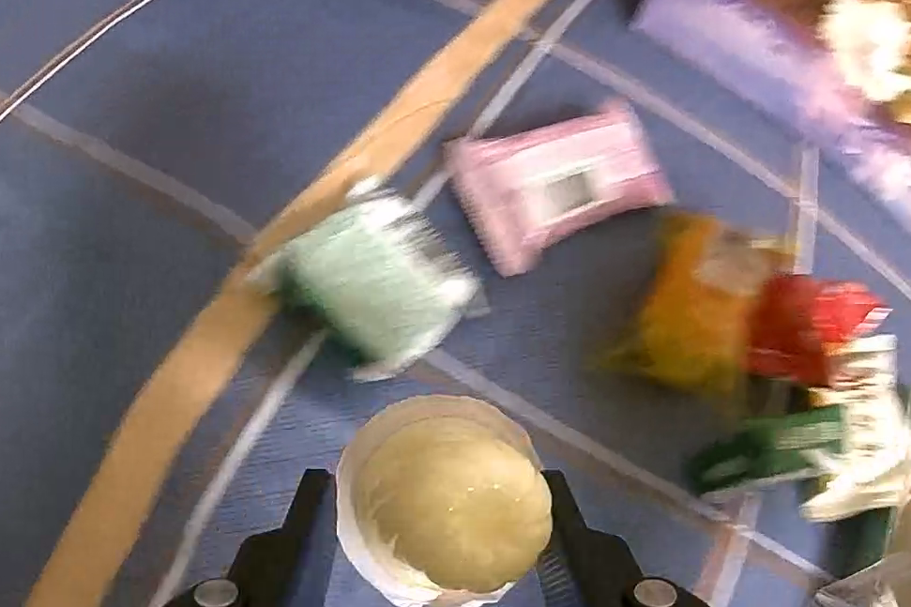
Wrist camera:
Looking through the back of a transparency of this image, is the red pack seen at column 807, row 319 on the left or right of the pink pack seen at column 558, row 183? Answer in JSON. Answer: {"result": "left"}
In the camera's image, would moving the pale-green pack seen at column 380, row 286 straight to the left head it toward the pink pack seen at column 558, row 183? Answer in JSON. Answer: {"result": "no"}
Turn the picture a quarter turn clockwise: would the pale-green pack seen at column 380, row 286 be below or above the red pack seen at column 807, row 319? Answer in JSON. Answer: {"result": "above"}
